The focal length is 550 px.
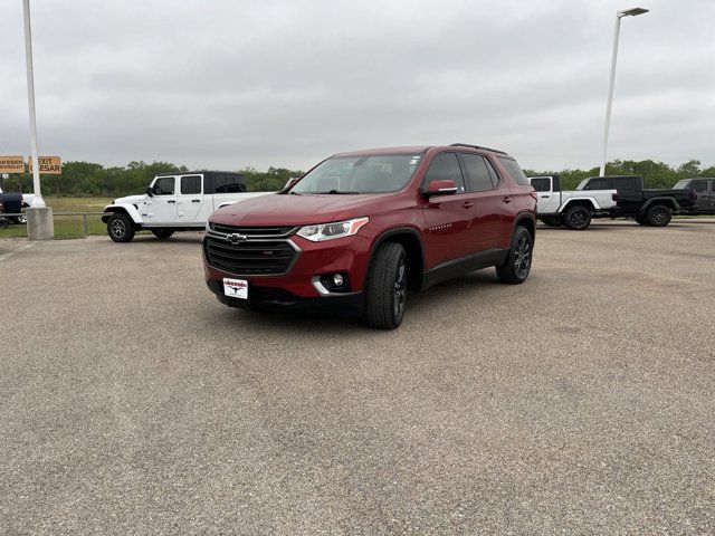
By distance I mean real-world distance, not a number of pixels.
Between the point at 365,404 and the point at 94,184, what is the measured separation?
8247 cm

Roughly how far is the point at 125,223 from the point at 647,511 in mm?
15074

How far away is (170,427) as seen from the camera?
10.5ft

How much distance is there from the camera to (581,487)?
101 inches

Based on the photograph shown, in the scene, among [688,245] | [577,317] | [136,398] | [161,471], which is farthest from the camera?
[688,245]

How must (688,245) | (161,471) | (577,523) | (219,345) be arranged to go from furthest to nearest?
1. (688,245)
2. (219,345)
3. (161,471)
4. (577,523)

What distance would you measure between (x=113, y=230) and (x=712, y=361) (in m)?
14.6

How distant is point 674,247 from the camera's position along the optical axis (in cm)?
1295

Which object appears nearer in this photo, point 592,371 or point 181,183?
point 592,371

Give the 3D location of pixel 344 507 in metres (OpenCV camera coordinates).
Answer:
(-0.06, 1.04, 2.41)

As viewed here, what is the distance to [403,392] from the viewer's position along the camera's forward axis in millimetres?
3713

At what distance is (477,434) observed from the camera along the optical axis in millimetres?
3088

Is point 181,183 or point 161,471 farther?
point 181,183

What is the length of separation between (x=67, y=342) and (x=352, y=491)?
11.8 ft

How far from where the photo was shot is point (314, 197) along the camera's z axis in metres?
5.63

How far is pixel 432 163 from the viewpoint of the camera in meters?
6.06

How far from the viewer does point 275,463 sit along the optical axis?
2789mm

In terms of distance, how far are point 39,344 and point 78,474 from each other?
270 centimetres

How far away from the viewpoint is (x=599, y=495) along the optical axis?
2.49 meters

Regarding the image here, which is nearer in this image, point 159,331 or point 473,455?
point 473,455

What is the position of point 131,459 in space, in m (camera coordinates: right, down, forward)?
(-1.16, 0.98, 2.84)

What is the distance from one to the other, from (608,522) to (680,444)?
97 cm

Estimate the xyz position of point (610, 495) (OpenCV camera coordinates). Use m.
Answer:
(1.14, 1.02, 2.49)
